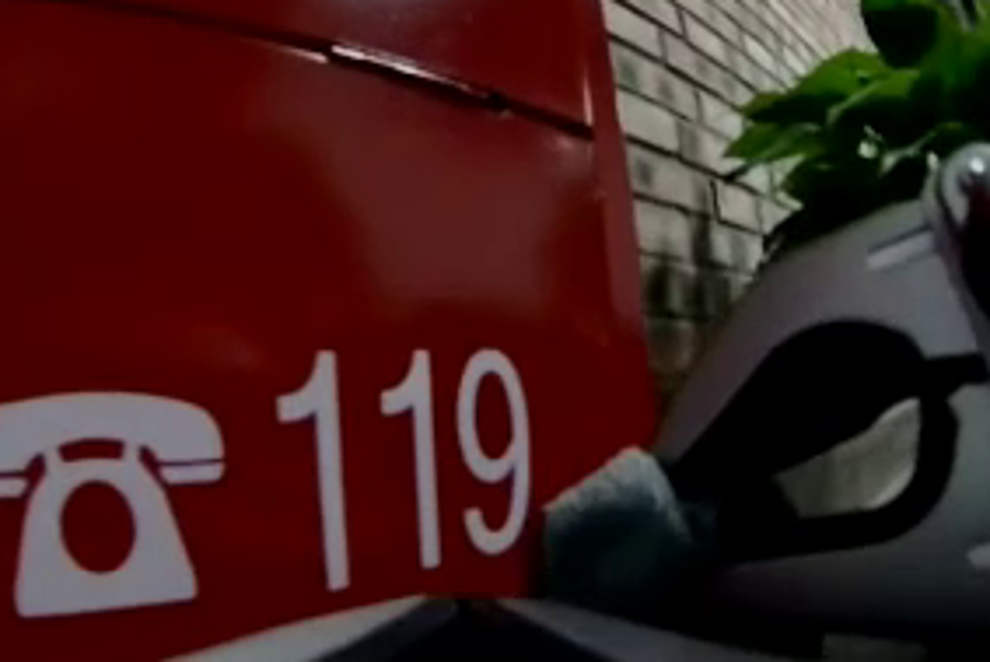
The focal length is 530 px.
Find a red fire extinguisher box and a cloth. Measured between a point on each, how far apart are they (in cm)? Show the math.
Red fire extinguisher box: pixel (71, 117), depth ≈ 8.5 cm
Cloth: pixel (624, 534), depth ≈ 12.2 cm
Difference across the image ≈ 14.7 cm
Depth difference = 12.2 − 8.5 = 3.7 cm
Total distance = √(difference across the image² + depth difference²) = √(14.7² + 3.7²) = 15.2 cm
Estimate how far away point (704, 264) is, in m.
0.553
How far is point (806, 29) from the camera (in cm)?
92.5
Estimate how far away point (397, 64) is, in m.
0.125
